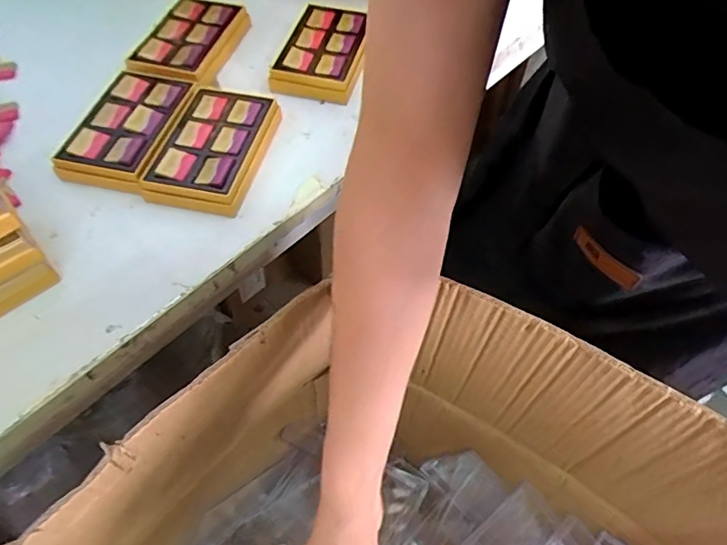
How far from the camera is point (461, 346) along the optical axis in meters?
0.457

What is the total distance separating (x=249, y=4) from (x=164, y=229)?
16.06 inches

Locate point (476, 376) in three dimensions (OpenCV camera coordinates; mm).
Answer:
(108, 99, 481)

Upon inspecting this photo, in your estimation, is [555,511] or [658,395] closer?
[658,395]

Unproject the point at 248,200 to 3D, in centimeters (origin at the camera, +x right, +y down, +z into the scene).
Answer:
(-12.9, -8.0, 56.6)

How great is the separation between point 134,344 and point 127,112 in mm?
291

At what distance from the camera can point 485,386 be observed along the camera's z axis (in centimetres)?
48.4

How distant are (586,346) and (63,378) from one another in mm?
440

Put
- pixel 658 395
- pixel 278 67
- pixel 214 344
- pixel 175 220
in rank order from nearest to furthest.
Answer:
pixel 658 395 < pixel 175 220 < pixel 278 67 < pixel 214 344

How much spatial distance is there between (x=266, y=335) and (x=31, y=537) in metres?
0.183

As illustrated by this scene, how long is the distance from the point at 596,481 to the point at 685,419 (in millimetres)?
152

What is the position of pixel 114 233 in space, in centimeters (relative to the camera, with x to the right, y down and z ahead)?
(-26.6, -4.1, 54.0)

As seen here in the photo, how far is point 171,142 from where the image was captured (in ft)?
1.878

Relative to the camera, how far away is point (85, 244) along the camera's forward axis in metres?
0.535

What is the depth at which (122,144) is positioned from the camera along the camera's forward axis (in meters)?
0.565

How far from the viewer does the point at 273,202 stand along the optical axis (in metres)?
0.563

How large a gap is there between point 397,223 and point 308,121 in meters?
0.379

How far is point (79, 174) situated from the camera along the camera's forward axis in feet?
1.837

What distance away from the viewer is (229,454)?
526 mm

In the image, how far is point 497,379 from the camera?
0.464 m

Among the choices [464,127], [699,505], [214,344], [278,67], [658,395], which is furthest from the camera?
[214,344]

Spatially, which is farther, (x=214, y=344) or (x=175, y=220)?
(x=214, y=344)

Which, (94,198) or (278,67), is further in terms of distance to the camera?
(278,67)
